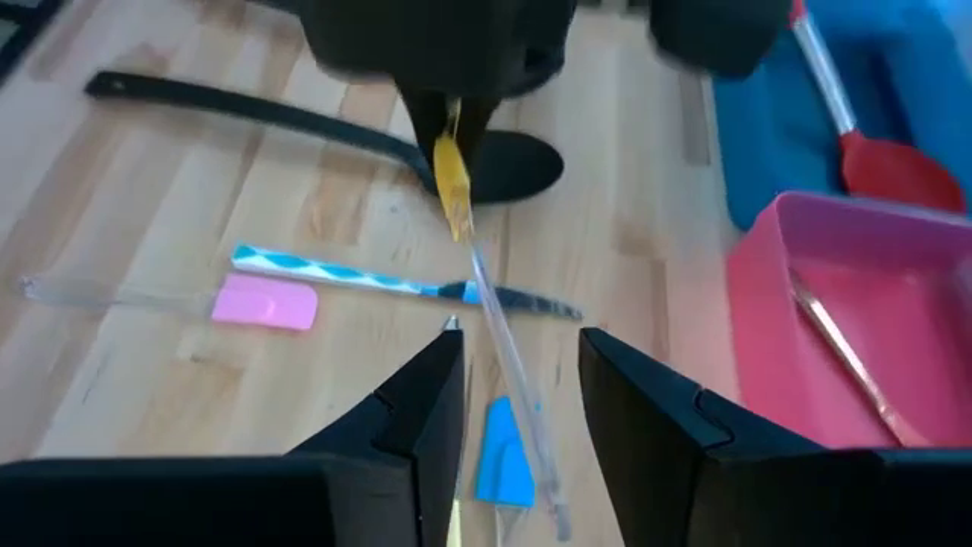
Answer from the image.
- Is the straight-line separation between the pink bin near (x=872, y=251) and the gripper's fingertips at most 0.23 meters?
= No.
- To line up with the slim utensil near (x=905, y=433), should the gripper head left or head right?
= right
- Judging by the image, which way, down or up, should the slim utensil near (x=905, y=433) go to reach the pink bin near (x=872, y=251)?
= up
